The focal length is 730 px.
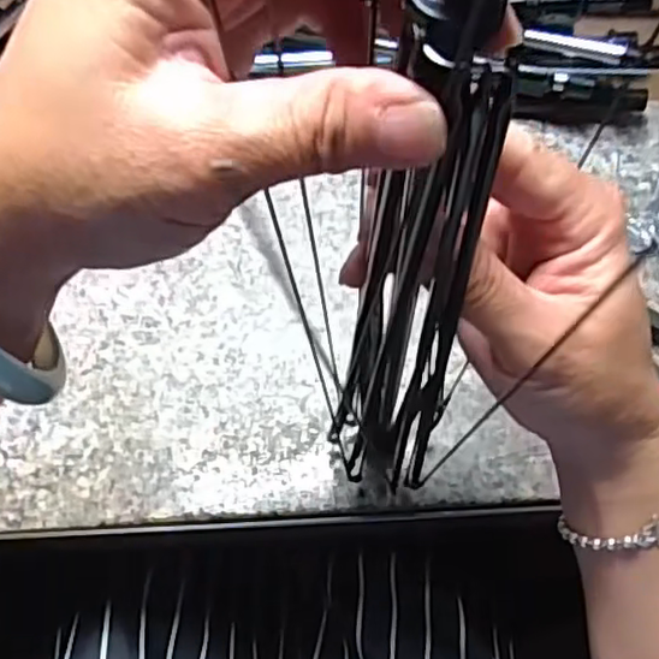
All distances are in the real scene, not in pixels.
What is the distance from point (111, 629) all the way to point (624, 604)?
1.080ft

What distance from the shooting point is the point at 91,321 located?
1.425 ft

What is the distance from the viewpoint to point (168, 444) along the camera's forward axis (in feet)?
1.304

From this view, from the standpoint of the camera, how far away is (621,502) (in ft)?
0.840

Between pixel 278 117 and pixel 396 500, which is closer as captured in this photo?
pixel 278 117

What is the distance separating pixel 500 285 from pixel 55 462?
27.8cm

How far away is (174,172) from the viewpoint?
0.159 meters

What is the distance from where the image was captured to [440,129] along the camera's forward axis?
0.524ft

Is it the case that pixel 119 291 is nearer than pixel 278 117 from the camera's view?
No

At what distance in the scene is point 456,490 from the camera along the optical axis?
38.1 cm

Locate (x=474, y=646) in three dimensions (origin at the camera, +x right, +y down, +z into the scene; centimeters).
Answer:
(9.8, 21.4, 45.4)

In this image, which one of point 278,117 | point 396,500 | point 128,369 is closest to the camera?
point 278,117

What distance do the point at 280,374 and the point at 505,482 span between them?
138 mm

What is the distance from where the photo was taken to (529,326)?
0.216m

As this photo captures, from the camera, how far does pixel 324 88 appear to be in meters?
0.166

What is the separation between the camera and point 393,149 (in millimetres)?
164

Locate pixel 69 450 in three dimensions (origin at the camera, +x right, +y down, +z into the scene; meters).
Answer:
(-0.141, 0.069, 0.397)

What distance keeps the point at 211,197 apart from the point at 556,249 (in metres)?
0.111

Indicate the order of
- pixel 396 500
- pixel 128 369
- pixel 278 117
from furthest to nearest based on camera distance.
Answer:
pixel 128 369
pixel 396 500
pixel 278 117

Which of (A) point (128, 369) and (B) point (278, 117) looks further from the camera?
(A) point (128, 369)

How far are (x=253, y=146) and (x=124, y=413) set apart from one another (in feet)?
0.909

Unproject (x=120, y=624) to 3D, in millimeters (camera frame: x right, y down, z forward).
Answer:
(-138, 195, 453)

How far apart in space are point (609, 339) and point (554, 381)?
2.1 cm
